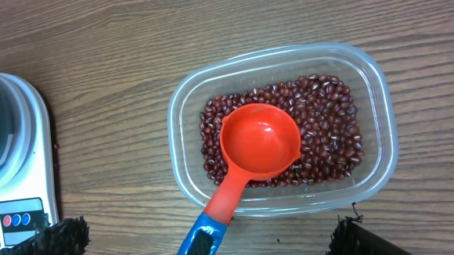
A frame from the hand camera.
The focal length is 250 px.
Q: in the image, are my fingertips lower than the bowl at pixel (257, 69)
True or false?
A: True.
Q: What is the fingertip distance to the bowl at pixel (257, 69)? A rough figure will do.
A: 140 millimeters.
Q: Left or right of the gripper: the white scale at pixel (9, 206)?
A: Left.
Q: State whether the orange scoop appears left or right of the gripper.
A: Right.
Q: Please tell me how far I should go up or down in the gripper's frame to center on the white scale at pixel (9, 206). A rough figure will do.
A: 128 millimeters down.
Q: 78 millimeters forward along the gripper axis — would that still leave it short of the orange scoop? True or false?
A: True.
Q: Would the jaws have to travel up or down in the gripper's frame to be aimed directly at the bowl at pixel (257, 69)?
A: Up.
